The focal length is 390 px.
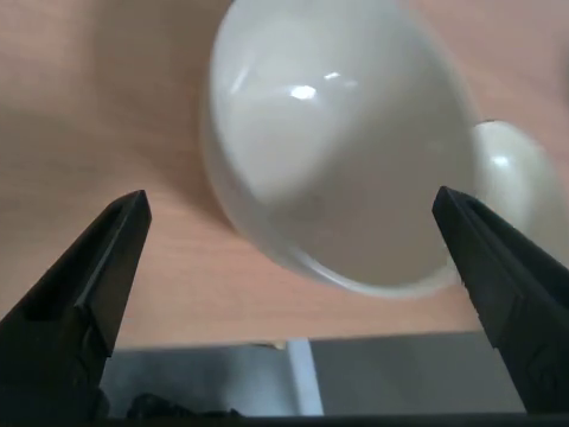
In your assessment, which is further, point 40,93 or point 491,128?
point 491,128

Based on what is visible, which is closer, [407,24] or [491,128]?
[407,24]

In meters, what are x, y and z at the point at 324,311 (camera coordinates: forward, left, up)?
(0.207, -0.021, -0.052)

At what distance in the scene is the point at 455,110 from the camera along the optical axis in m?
0.200

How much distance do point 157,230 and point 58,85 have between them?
0.076m

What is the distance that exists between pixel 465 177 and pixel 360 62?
80 millimetres

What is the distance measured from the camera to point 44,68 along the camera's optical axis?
0.162m

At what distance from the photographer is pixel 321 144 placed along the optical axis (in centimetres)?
22.2

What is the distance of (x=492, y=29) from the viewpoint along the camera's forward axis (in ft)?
1.449

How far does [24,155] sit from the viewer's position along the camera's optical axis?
148mm

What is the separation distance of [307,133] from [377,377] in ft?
2.141

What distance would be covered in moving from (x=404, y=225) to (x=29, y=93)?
0.182 m

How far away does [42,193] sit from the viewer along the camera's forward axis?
14.8 cm

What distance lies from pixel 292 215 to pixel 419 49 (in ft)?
0.347

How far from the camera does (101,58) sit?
178 millimetres

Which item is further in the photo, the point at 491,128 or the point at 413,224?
the point at 491,128

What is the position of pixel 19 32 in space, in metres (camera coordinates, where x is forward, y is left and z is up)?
(0.161, 0.115, 0.078)

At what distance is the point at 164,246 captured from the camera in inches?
6.65

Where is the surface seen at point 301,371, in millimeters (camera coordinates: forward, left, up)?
(1006, -44, -414)

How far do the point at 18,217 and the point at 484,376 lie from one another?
2.030 ft

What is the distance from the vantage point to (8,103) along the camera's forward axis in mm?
150
